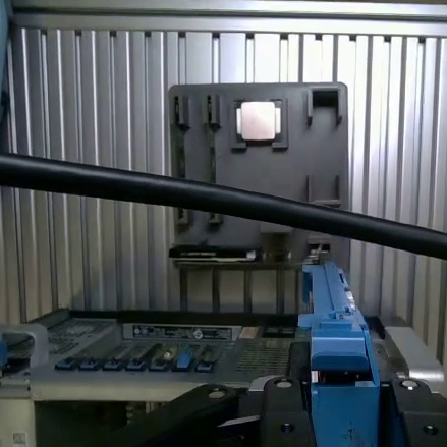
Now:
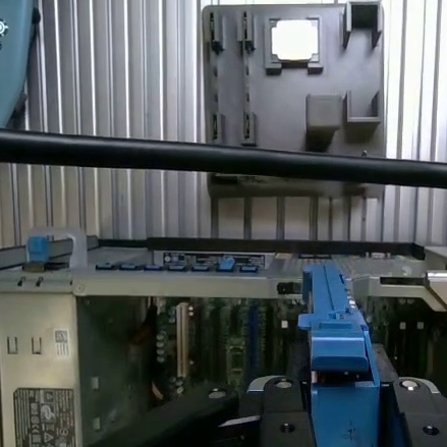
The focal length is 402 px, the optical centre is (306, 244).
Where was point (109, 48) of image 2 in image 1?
[79, 126]
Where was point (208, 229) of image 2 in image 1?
[177, 302]
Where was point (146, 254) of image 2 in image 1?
[115, 327]
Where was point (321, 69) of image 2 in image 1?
[285, 149]
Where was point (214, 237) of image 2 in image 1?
[183, 310]
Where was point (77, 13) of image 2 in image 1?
[48, 93]
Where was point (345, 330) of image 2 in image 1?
on the gripper
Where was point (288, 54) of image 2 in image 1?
[253, 134]
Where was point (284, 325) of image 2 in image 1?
hidden
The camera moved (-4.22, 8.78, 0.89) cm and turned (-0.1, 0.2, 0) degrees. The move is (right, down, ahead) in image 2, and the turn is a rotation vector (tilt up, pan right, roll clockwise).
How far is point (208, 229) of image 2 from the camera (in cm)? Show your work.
Same point in image 1: (177, 302)
Lens distortion: small
With the camera's turn undone = (177, 302) rotated by (0.1, -0.2, 0) degrees = (175, 301)
Shift in y = 301 - 229 = 72 px
Pixels from centre = 301 - 244 = 57 px
Depth = (focal length * move down - pixels from centre * move ahead) / shift = (402 * 8.78 - 57 * 0.89) / 72 = (3529.56 - 50.73) / 72 = 3478.83 / 72 = 48.3 cm
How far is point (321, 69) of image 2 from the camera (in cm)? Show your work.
Same point in image 1: (285, 149)
Lens distortion: small
With the camera's turn undone = (285, 149) rotated by (0.1, -0.2, 0) degrees = (284, 148)
Shift in y = 148 - 69 = 79 px
Pixels from centre = 148 - 244 = -96 px
Depth = (focal length * move down - pixels from centre * move ahead) / shift = (402 * 8.78 - (-96) * 0.89) / 79 = (3529.56 - (-85.44)) / 79 = 3615 / 79 = 45.8 cm
